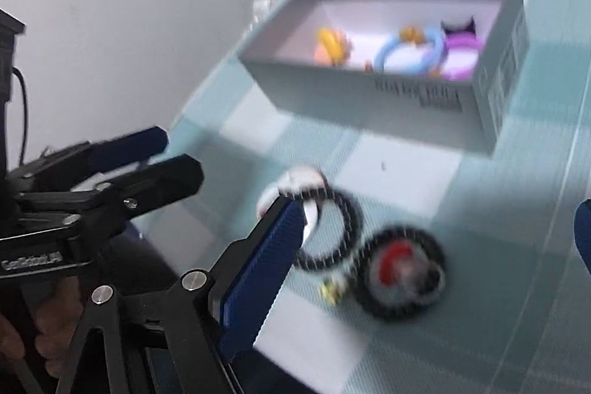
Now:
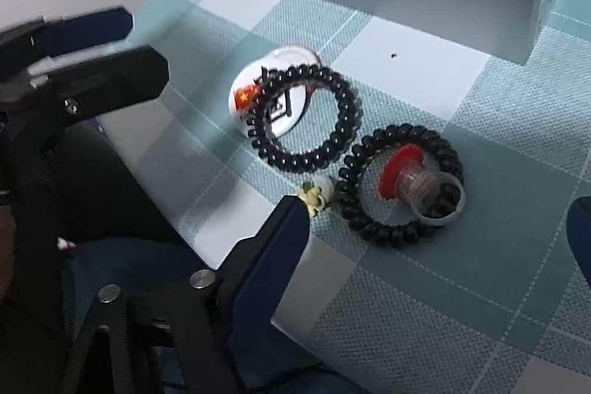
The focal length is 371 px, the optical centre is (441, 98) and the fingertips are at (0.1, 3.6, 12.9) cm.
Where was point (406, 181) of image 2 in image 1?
[400, 270]
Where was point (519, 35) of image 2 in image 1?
[479, 136]
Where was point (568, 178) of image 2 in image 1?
[533, 251]
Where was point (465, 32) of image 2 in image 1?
[437, 137]
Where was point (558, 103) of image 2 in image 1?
[522, 186]
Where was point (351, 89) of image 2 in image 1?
[352, 202]
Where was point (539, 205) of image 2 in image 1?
[510, 276]
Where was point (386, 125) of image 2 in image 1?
[382, 228]
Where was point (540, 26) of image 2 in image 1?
[500, 120]
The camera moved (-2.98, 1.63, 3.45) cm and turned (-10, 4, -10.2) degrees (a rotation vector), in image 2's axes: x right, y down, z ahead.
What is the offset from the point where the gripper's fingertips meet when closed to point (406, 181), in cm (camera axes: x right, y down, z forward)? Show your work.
In image 1: (400, 270)
Lens distortion: too large to triangulate
Depth by eye ≈ 13.2 cm
Right of the camera = (x − centre x) × depth / focal length = (406 − 441) × 13.2 / 371 = -1.2 cm
Down from the camera = (y − centre y) × depth / focal length = (181 − 98) × 13.2 / 371 = 3.0 cm
Offset = (right, down, depth) − fingertips = (-1.2, 3.0, 13.2) − (0.1, 3.6, 12.9) = (-1.3, -0.6, 0.3) cm
Between the fingers? yes
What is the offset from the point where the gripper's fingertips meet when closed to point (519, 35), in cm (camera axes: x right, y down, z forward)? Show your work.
In image 1: (479, 136)
Lens distortion: small
Without the rotation = (479, 136) rotated by (10, -4, 10.2) degrees = (451, 75)
Parallax in x = 451 − 519 = -68 px
Pixels from centre = 451 − 441 = 10 px
Depth = (focal length × move right − pixels from centre × move ahead) / parallax = (371 × (-2.98) − 10 × 3.45) / (-68) = (-1105.58 − 34.5) / (-68) = -1140.08 / (-68) = 16.8 cm
Right of the camera = (x − centre x) × depth / focal length = (519 − 441) × 16.8 / 371 = 3.5 cm
Down from the camera = (y − centre y) × depth / focal length = (35 − 98) × 16.8 / 371 = -2.9 cm
Offset = (right, down, depth) − fingertips = (3.5, -2.9, 16.8) − (0.1, 3.6, 12.9) = (3.4, -6.5, 3.9) cm
Between the fingers? no
